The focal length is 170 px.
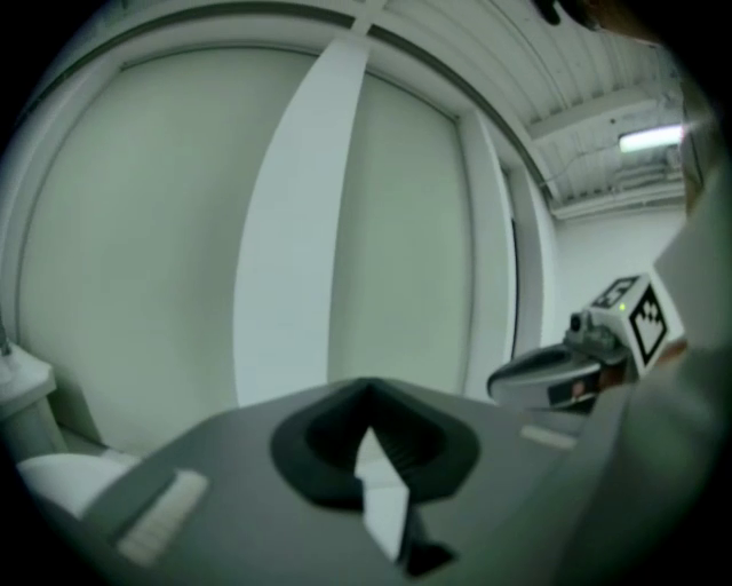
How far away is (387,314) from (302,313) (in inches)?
13.61

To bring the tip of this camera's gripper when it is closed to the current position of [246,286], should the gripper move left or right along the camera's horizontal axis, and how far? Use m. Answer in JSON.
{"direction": "left", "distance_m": 0.251}

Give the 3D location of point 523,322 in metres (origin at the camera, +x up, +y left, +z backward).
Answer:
(-0.244, -1.338, -1.183)

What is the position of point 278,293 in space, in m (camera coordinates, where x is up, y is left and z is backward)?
(0.001, 0.184, -0.330)

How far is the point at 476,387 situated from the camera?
30.16 inches

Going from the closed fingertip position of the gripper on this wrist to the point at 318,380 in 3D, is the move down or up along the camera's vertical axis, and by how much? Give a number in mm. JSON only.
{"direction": "down", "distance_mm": 144}

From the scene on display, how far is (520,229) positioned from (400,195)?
1.378 m

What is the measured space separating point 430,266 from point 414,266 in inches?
3.52

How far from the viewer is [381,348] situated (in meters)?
0.612

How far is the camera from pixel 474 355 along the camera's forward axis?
0.808m

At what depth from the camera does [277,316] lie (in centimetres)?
32.8

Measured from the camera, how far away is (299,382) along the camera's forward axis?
34.1 cm

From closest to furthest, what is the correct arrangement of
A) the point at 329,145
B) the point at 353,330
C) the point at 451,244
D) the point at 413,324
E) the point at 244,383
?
the point at 244,383
the point at 329,145
the point at 353,330
the point at 413,324
the point at 451,244

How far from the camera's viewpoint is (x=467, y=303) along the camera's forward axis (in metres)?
0.821

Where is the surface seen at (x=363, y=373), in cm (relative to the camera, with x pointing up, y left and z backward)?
(-28.3, 1.8, -57.9)

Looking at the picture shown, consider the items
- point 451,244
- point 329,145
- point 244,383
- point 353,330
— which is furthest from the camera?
point 451,244

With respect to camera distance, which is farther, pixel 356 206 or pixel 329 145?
pixel 356 206

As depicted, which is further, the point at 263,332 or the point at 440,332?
the point at 440,332

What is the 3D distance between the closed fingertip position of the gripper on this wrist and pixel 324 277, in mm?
296

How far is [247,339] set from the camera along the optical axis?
0.987 feet

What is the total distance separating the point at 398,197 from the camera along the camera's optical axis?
0.654 m

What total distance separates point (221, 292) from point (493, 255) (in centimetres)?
112.9

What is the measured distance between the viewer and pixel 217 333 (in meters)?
0.388

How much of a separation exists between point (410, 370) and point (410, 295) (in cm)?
30.7

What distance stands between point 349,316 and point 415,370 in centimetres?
37.8

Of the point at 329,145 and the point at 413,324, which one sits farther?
the point at 413,324

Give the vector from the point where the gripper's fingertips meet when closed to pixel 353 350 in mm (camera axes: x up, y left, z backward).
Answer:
(-141, 56, -460)
